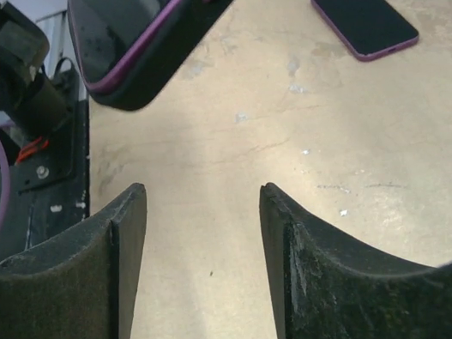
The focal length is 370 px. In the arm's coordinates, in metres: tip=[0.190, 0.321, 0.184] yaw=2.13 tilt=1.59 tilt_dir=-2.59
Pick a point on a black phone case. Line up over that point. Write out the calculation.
Black phone case: pixel (188, 25)
Going straight down, the gripper lands at: (202, 190)
Gap right in the image: about 0.017 m (measured parallel to the ground, though from here the point appears left of the landing spot)
Gap up in the image: about -0.001 m
Image right, in the arm's axes = (cos(yaw), sin(yaw)) = (cos(2.13), sin(2.13)) = (-0.531, 0.848)
Image up, in the arm's axes = (-sin(yaw), cos(yaw)) = (-0.848, -0.531)
Move = gap right * image right + gap up * image up = 0.017 * (-0.531, 0.848) + (-0.001) * (-0.848, -0.531) = (-0.008, 0.015) m
New position = tip + move = (0.190, 0.321) + (-0.008, 0.015) = (0.182, 0.336) m
Length of the move = sqrt((-0.008)^2 + 0.015^2) = 0.017 m
Lined up before the move (within 0.02 m)? 0.017 < 0.02, so yes
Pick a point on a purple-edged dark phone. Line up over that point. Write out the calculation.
Purple-edged dark phone: pixel (370, 26)
Going straight down, the gripper lands at: (202, 190)
Gap right in the image: about 0.153 m
Gap up in the image: about 0.299 m
Image right, in the arm's axes = (cos(yaw), sin(yaw)) = (cos(2.13), sin(2.13)) = (-0.531, 0.848)
Image up, in the arm's axes = (-sin(yaw), cos(yaw)) = (-0.848, -0.531)
Move = gap right * image right + gap up * image up = 0.153 * (-0.531, 0.848) + 0.299 * (-0.848, -0.531) = (-0.335, -0.029) m
New position = tip + move = (0.190, 0.321) + (-0.335, -0.029) = (-0.145, 0.292) m
Length of the move = sqrt((-0.335)^2 + (-0.029)^2) = 0.336 m
Lined up before the move (within 0.02 m)? 0.336 >= 0.02, so no
